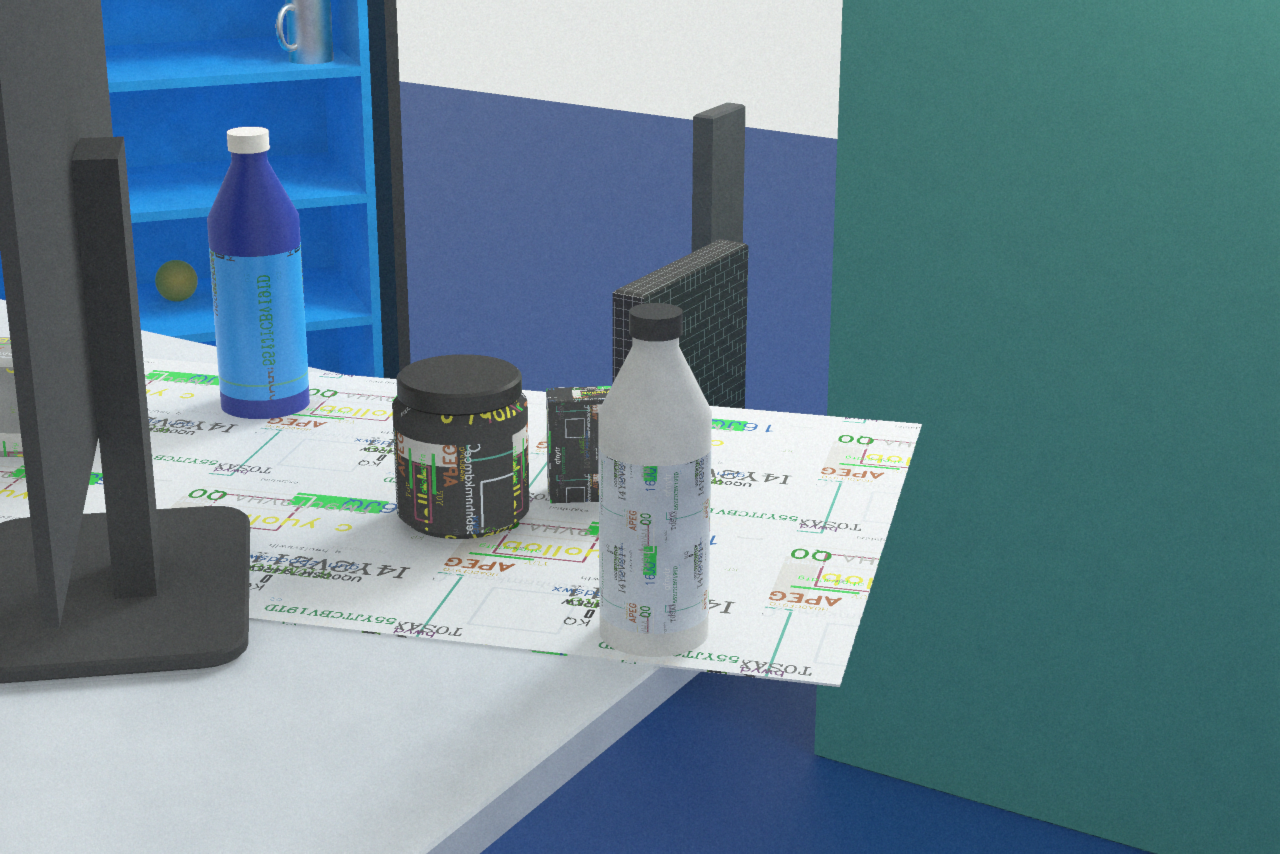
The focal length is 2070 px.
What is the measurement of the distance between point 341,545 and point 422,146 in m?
4.854

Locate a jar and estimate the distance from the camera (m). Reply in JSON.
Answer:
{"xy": [461, 446], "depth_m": 1.329}

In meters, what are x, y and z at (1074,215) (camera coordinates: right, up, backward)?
(0.497, 0.242, -2.372)

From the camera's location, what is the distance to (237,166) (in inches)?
59.70

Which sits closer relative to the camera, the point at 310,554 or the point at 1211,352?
the point at 310,554

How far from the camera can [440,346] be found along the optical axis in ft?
14.431

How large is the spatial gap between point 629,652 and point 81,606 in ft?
1.085

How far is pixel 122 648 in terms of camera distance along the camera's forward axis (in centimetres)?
119.0

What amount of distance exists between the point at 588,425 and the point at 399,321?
2.201 m

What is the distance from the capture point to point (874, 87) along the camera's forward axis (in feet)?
8.041

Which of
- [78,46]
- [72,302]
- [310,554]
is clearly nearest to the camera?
[72,302]

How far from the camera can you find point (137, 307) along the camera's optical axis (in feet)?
4.053

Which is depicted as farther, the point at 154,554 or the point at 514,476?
the point at 514,476

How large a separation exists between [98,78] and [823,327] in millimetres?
3253

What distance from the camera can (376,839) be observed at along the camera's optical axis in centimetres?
102.4

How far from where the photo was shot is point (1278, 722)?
95.91 inches

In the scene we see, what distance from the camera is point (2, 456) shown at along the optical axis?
1.491 metres

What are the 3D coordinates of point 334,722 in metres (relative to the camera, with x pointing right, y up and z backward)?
(-0.167, -0.162, -1.134)
